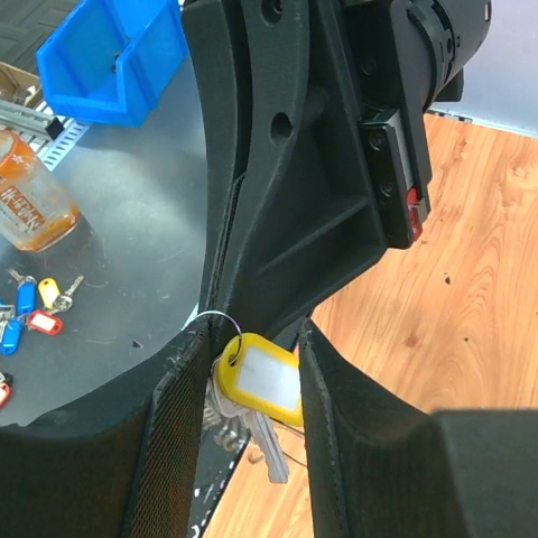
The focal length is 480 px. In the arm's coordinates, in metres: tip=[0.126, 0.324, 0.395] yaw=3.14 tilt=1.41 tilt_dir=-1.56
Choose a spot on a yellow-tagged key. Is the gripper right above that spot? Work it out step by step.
Yellow-tagged key: at (256, 369)
Spot straight below the gripper: (256, 336)
Error right in the picture ~ 0.000 m
Error up in the picture ~ -0.011 m
Picture right, in the arm's axes = (cos(yaw), sin(yaw)) = (cos(3.14), sin(3.14)) = (-1.000, 0.002)
Picture up, in the arm's axes = (-sin(yaw), cos(yaw)) = (-0.002, -1.000)
Move = error right * picture right + error up * picture up = 0.000 * (-1.000, 0.002) + (-0.011) * (-0.002, -1.000) = (0.000, 0.011) m
New position = tip + move = (0.126, 0.324) + (0.000, 0.011) = (0.126, 0.335) m
Distance to move = sqrt(0.000**2 + 0.011**2) = 0.011 m
Lined up (within 0.02 m)? 0.011 < 0.02, so yes
